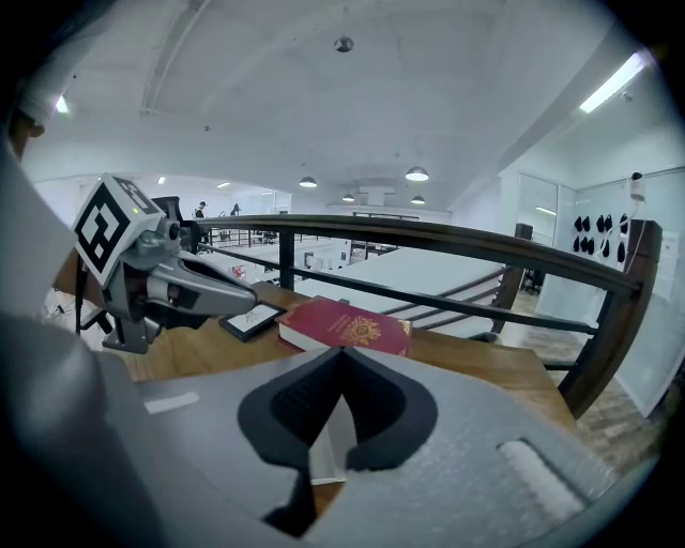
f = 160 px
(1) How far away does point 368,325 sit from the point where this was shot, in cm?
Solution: The estimated depth of point 368,325 from the camera is 34.4 cm.
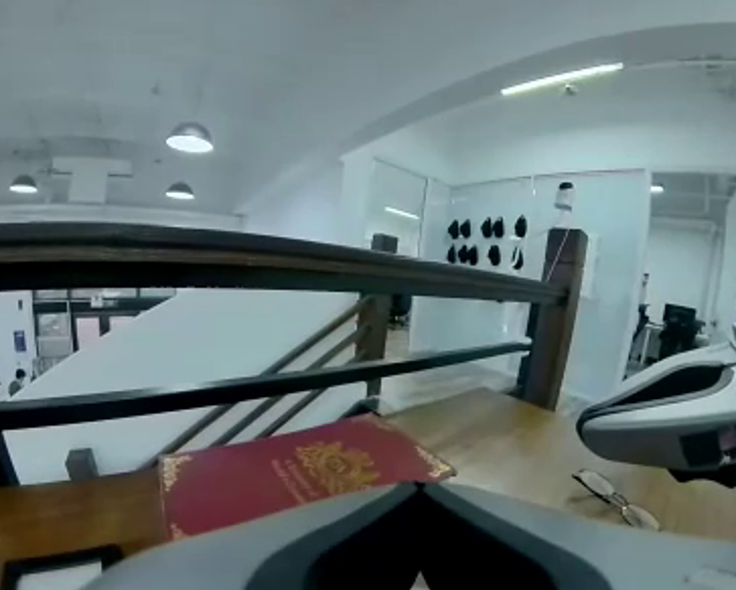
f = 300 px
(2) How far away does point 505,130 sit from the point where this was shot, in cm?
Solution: The estimated depth of point 505,130 from the camera is 330.9 cm.
